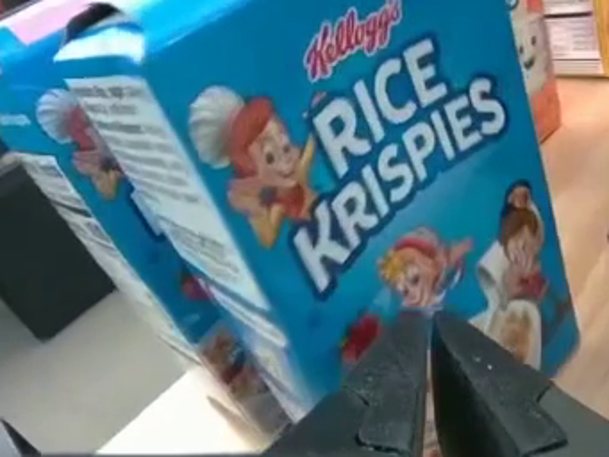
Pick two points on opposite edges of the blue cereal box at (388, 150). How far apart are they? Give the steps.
Real size ≈ 7.5 cm
Edge pixels: (149, 205), (530, 118)
Size in pixels = √((530 − 149)² + (205 − 118)²) = 391 px
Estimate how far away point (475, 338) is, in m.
0.09
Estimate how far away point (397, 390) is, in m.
0.07
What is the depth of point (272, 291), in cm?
9.3
